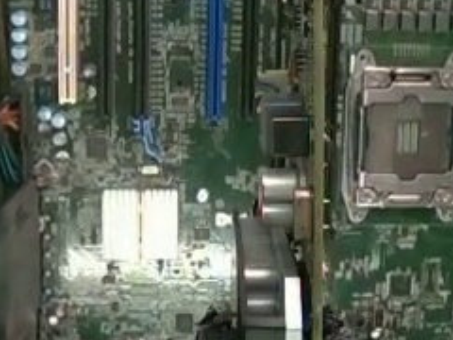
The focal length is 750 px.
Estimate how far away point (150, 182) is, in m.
0.433
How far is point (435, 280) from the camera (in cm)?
45.8
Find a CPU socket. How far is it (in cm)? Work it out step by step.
Location: (404, 112)
Opposite edges: (404, 206), (407, 66)
Apparent size = √((407 − 404)² + (206 − 66)²) = 140 px
Physical size ≈ 8.3 cm
Depth = focal length × physical size ÷ apparent size = 750 × 8.3 ÷ 140 = 44.5 cm
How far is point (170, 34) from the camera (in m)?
0.424
